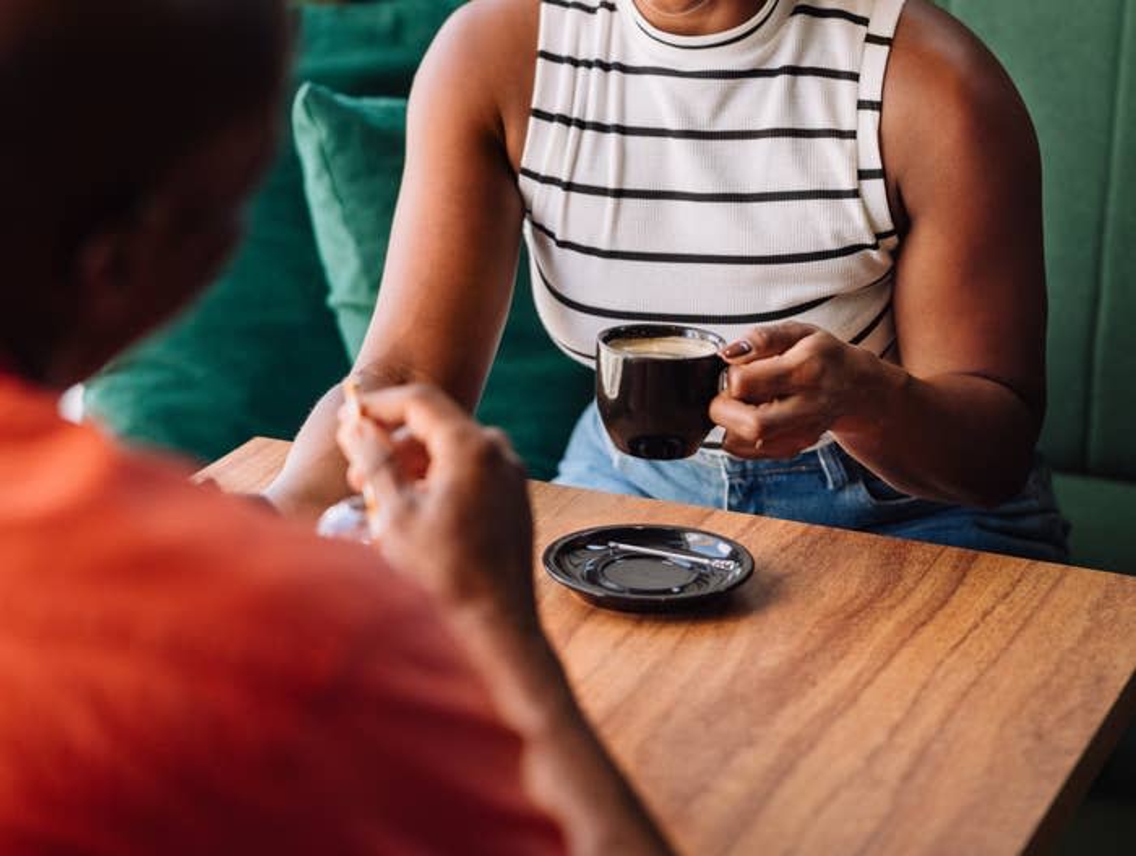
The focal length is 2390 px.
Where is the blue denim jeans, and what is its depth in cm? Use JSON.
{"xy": [818, 492], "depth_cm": 185.9}
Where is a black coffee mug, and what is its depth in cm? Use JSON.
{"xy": [658, 387], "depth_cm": 156.1}
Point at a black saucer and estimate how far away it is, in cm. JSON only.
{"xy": [648, 567], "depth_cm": 157.9}
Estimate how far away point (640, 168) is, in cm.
184.5
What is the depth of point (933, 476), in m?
1.75
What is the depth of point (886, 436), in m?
1.70
